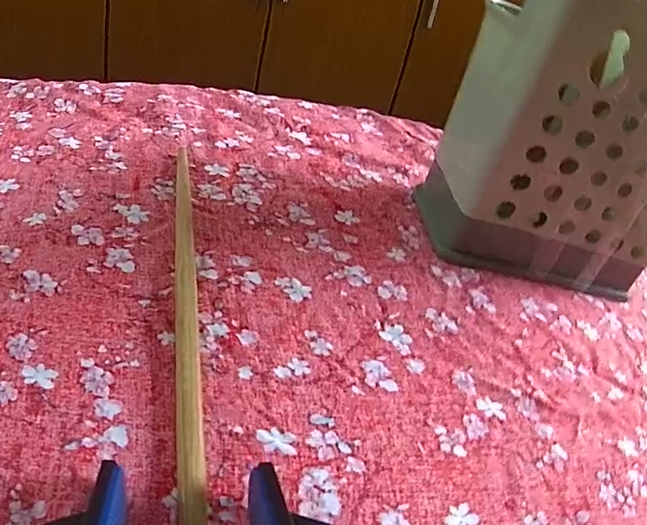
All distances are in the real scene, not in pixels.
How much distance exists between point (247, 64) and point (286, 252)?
1.183m

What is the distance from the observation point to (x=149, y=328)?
155 millimetres

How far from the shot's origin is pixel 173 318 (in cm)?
16.0

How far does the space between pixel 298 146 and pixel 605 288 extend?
0.569 feet

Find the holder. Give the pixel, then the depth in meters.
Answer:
(581,151), 0.196 meters

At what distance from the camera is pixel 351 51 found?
1.302 metres

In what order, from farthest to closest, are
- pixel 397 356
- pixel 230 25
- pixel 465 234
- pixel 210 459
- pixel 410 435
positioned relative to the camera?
pixel 230 25 > pixel 465 234 > pixel 397 356 > pixel 410 435 > pixel 210 459

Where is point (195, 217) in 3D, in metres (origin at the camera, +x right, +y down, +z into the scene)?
(-0.049, -0.018, 0.202)

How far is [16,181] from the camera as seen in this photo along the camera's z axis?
19.2cm

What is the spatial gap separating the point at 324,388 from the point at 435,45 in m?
1.371

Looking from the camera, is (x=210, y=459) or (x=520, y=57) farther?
(x=520, y=57)

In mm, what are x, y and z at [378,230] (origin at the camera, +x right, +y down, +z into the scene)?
(24, -14, 230)

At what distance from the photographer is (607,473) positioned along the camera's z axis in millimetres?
166

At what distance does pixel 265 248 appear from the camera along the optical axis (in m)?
0.199

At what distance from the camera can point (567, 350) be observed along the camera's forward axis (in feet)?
0.689

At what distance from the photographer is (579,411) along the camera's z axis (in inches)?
7.24

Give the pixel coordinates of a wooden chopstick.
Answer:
(190, 324)

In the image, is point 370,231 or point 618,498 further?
point 370,231

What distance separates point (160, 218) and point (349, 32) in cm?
121.5
